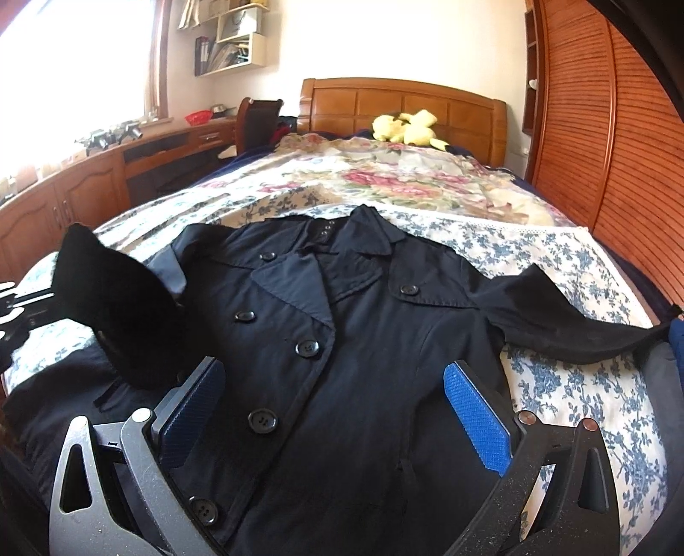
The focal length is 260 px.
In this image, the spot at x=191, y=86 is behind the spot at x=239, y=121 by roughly 353mm.
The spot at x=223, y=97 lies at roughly 1720mm from the camera.
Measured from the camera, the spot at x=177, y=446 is 62mm away.
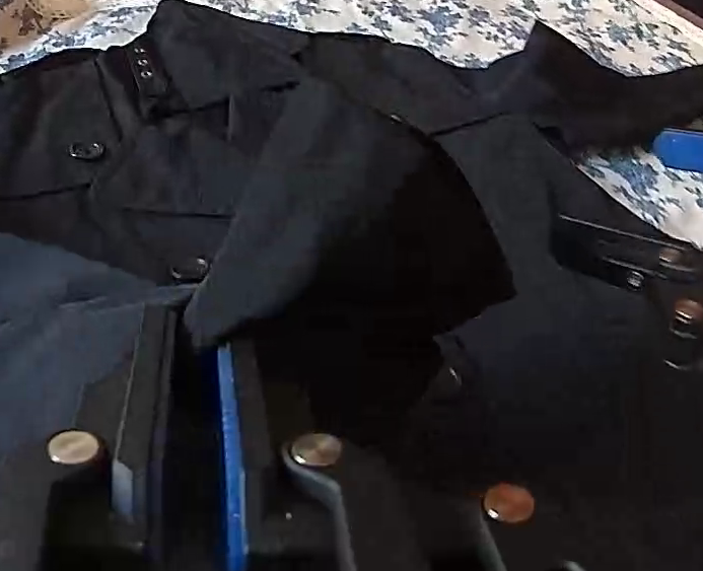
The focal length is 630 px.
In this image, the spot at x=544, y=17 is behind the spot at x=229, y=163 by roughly 309mm.
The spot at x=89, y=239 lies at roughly 327mm from the camera.
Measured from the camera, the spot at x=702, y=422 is 265mm away.
